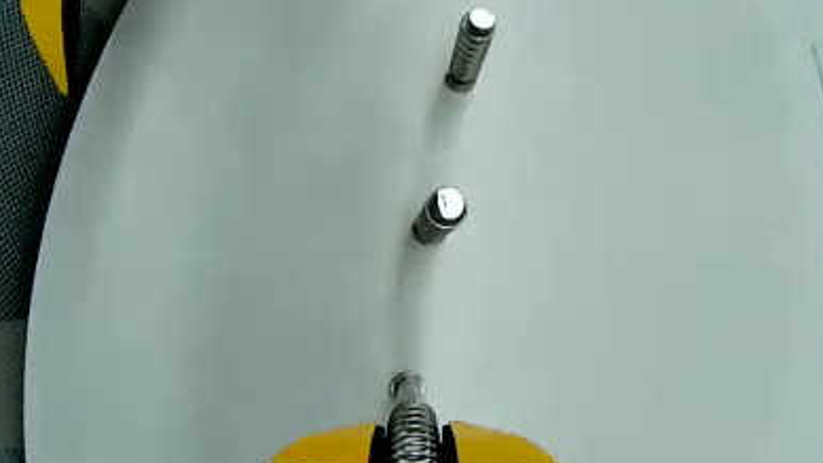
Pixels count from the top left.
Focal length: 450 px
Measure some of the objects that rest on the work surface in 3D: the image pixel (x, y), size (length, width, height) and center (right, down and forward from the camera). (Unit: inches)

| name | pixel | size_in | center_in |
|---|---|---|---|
| metal cylinder | [445, 208] | [0.6, 0.5, 2.3] | [0.4, -0.2, 7.3] |
| metal cylinder | [474, 32] | [0.5, 0.5, 2.3] | [1.0, -3.2, 7.8] |

